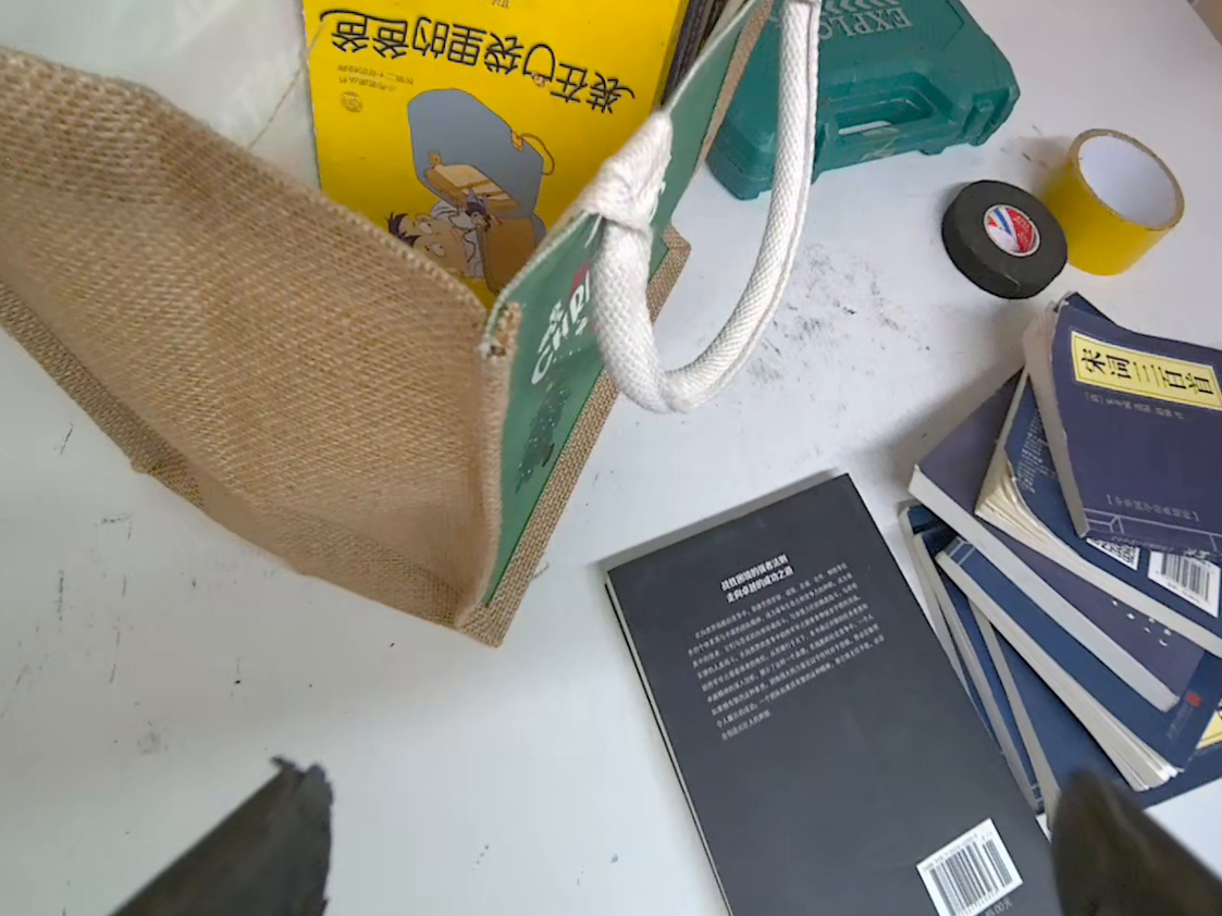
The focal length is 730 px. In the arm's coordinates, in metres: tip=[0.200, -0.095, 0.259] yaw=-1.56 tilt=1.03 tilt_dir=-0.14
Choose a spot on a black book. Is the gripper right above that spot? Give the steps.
Black book: at (880, 854)
Going straight down, the gripper lands at: (548, 850)
Offset right in the image ~ 0.144 m
Offset up in the image ~ -0.003 m
Image right, in the arm's axes = (cos(yaw), sin(yaw)) = (cos(-1.56), sin(-1.56)) = (0.011, -1.000)
Image up, in the arm's axes = (-sin(yaw), cos(yaw)) = (1.000, 0.011)
Move = offset right * image right + offset up * image up = 0.144 * (0.011, -1.000) + (-0.003) * (1.000, 0.011) = (-0.001, -0.144) m
Goal = tip + move = (0.200, -0.095) + (-0.001, -0.144) = (0.199, -0.239) m
Length of the move = sqrt((-0.001)**2 + (-0.144)**2) = 0.144 m
Lined up (within 0.02 m)? 0.144 >= 0.02, so no
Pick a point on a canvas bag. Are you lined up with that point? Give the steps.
Canvas bag: at (293, 369)
Going straight down, the gripper lands at: (548, 850)
Offset right in the image ~ -0.084 m
Offset up in the image ~ 0.092 m
Image right, in the arm's axes = (cos(yaw), sin(yaw)) = (cos(-1.56), sin(-1.56)) = (0.011, -1.000)
Image up, in the arm's axes = (-sin(yaw), cos(yaw)) = (1.000, 0.011)
Move = offset right * image right + offset up * image up = -0.084 * (0.011, -1.000) + 0.092 * (1.000, 0.011) = (0.091, 0.085) m
Goal = tip + move = (0.200, -0.095) + (0.091, 0.085) = (0.291, -0.010) m
Length of the move = sqrt(0.091**2 + 0.085**2) = 0.125 m
Lined up (within 0.02 m)? 0.125 >= 0.02, so no
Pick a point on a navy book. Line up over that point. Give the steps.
Navy book: at (1207, 446)
Going straight down, the gripper lands at: (548, 850)
Offset right in the image ~ 0.324 m
Offset up in the image ~ 0.171 m
Image right, in the arm's axes = (cos(yaw), sin(yaw)) = (cos(-1.56), sin(-1.56)) = (0.011, -1.000)
Image up, in the arm's axes = (-sin(yaw), cos(yaw)) = (1.000, 0.011)
Move = offset right * image right + offset up * image up = 0.324 * (0.011, -1.000) + 0.171 * (1.000, 0.011) = (0.175, -0.322) m
Goal = tip + move = (0.200, -0.095) + (0.175, -0.322) = (0.375, -0.417) m
Length of the move = sqrt(0.175**2 + (-0.322)**2) = 0.366 m
Lined up before moving (within 0.02 m)? 0.366 >= 0.02, so no
